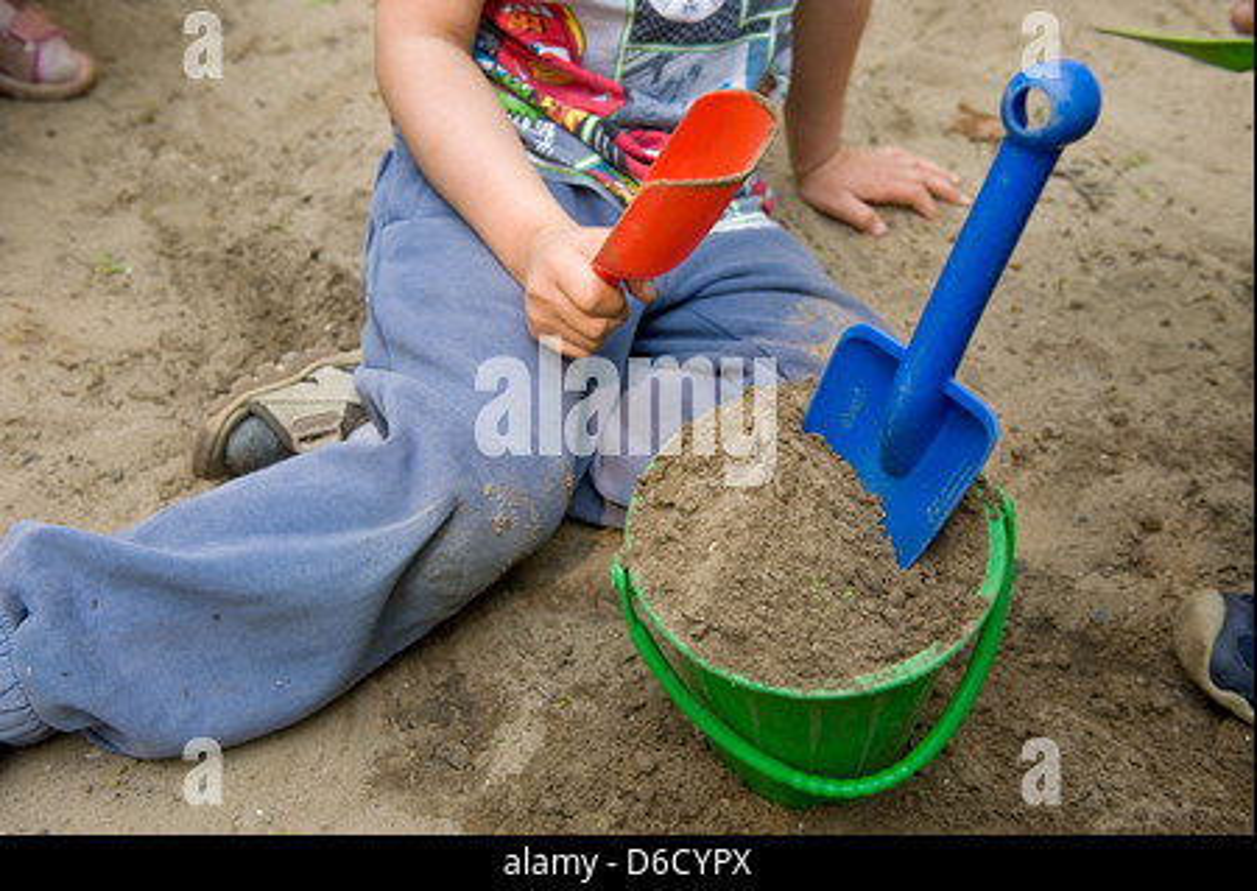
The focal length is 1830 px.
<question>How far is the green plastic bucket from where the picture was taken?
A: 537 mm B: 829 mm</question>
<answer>B</answer>
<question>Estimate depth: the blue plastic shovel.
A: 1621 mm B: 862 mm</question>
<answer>B</answer>
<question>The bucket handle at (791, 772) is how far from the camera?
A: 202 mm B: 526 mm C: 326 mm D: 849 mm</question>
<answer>D</answer>
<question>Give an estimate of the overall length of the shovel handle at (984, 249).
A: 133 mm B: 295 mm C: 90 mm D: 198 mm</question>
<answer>D</answer>
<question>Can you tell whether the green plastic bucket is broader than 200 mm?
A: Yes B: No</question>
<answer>B</answer>
